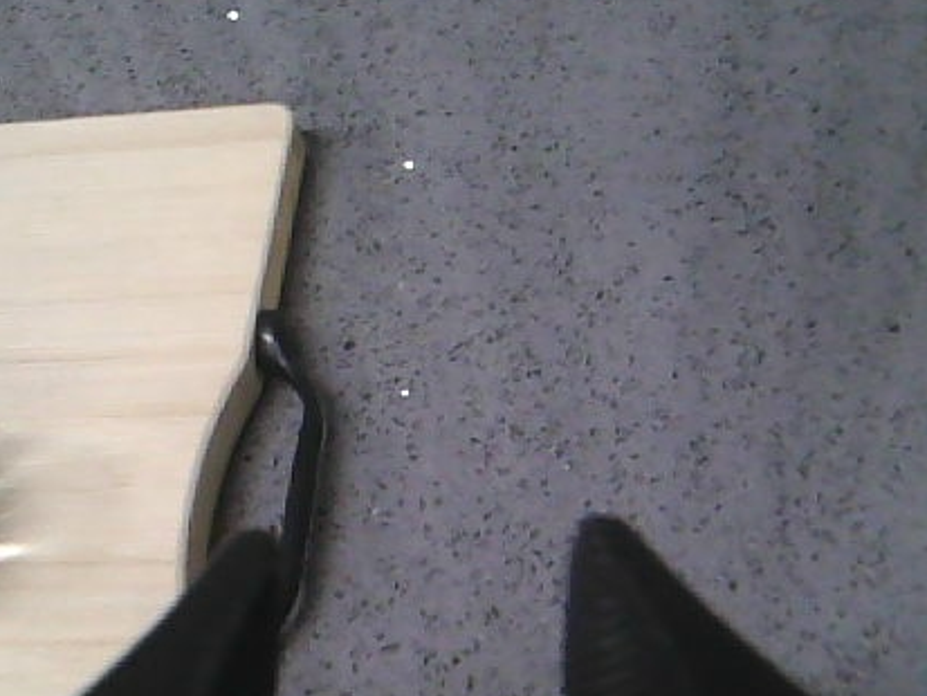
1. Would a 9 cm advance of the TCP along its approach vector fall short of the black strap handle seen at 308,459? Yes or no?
Yes
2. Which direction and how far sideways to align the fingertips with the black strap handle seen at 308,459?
Left by 3 cm
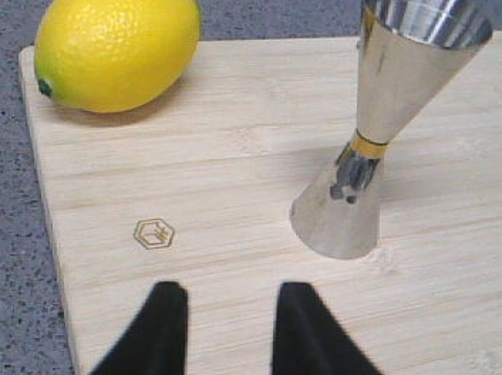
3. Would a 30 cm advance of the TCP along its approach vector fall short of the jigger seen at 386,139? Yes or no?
No
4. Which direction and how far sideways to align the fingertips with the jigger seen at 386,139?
Right by 6 cm
